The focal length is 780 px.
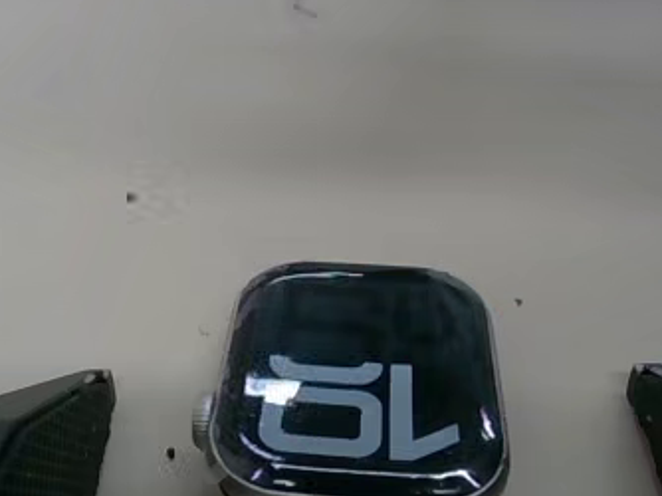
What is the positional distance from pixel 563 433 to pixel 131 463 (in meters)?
0.06

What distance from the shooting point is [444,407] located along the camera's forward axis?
89mm

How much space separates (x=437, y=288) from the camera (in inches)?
4.09

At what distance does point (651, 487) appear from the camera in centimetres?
9.9

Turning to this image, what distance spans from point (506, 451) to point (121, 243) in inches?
2.81

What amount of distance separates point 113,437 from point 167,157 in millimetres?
57

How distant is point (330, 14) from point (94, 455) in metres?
0.12

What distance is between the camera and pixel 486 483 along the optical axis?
0.262ft

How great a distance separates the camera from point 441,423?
0.09 metres

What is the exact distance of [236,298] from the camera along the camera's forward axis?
0.11 metres

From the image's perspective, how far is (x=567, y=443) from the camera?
0.10 meters

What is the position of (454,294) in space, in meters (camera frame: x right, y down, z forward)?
(0.016, 0.006, 0.103)

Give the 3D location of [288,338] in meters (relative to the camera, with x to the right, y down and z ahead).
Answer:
(-0.005, 0.011, 0.098)

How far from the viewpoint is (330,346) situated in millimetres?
97

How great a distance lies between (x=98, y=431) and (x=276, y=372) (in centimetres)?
2.4

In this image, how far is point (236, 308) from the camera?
0.10m

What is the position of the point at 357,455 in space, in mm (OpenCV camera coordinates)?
(3, 22, 82)

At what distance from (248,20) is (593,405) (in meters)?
0.11
